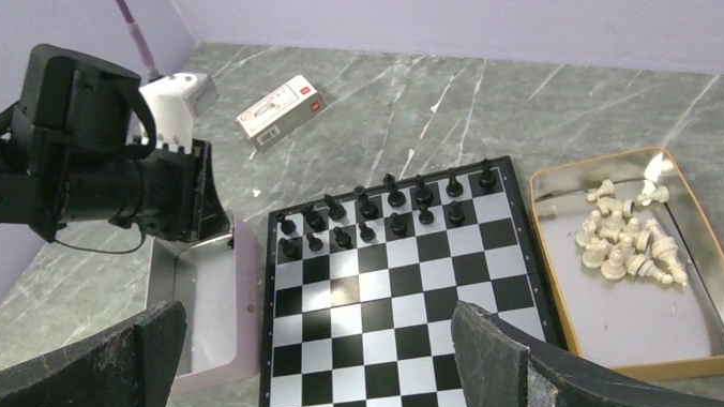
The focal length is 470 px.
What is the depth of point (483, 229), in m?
0.459
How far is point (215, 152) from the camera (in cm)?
68.5
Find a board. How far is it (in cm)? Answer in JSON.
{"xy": [387, 321], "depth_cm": 44.6}
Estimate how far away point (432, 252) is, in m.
0.466
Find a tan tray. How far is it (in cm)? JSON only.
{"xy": [644, 321], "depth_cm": 38.5}
